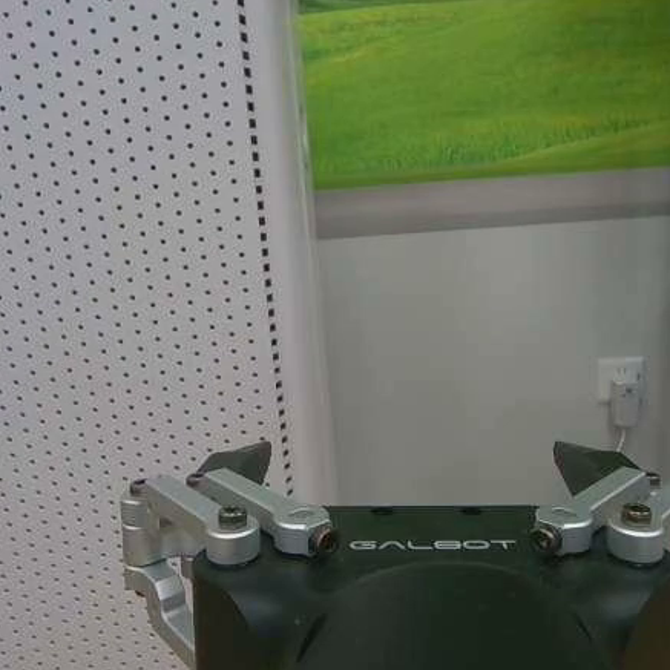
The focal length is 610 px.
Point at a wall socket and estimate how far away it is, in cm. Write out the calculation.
Location: (614, 368)
Opposite edges: (598, 380), (643, 380)
Apparent size = 643 - 598 = 45 px
Actual size ≈ 8.0 cm
Distance = focal length × actual size / apparent size = 610 × 8.0 / 45 = 108.4 cm
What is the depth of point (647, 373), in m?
1.113
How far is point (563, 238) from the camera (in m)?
1.055
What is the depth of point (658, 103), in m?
1.008
